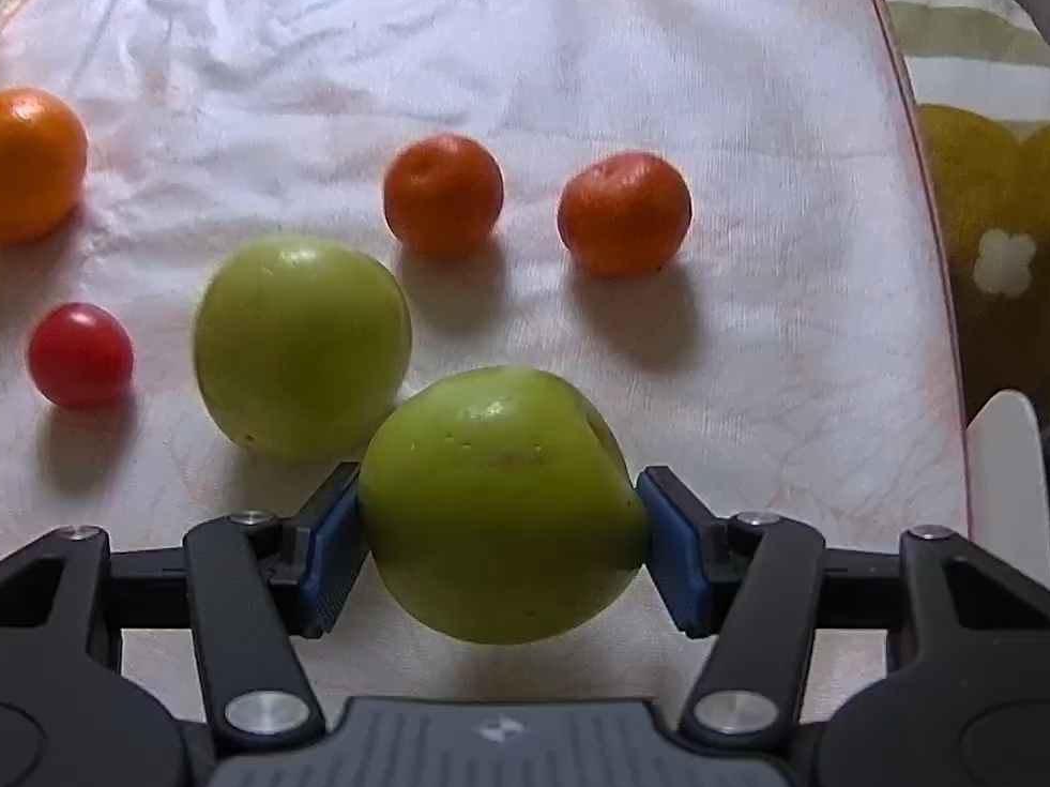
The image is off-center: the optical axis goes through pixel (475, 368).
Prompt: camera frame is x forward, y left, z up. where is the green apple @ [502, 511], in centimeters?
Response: (11.4, -0.1, -3.2)

